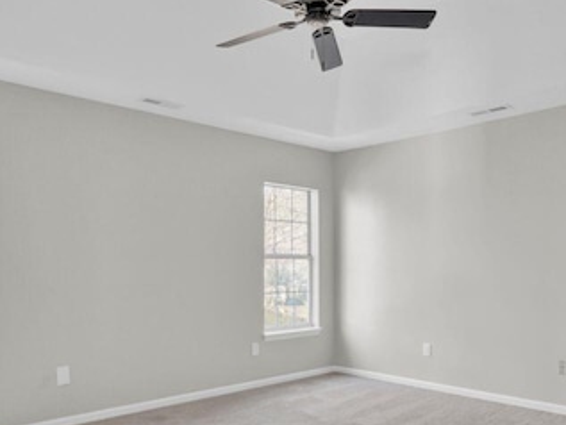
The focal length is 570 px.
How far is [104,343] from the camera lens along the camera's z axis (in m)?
4.51

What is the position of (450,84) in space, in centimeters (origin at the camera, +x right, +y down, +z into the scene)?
(133, -99, 469)

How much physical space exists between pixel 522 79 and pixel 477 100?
396 mm

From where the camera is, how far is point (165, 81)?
14.4ft

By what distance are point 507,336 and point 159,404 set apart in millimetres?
3070

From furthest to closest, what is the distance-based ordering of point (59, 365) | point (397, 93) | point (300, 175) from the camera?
1. point (300, 175)
2. point (397, 93)
3. point (59, 365)

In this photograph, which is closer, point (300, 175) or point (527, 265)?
point (527, 265)

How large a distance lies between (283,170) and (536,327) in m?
2.84

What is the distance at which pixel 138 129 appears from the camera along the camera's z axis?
4.89 metres

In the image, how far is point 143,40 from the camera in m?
4.07

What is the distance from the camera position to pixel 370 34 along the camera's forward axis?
465cm

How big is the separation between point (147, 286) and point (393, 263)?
2.51 meters

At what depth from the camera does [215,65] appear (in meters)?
4.53

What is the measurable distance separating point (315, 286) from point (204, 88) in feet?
8.52

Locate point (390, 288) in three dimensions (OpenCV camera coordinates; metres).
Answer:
(1.10, 0.79, 5.86)

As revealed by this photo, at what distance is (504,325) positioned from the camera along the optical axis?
16.3 feet

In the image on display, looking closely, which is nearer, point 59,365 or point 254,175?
point 59,365

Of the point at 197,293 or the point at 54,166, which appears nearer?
the point at 54,166

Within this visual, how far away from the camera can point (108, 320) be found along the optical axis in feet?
14.9

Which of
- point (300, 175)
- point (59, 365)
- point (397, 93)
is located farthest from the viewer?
point (300, 175)

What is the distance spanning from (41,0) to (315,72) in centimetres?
228

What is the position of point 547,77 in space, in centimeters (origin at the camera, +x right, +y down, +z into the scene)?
(190, -95, 425)

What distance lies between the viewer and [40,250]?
422 centimetres
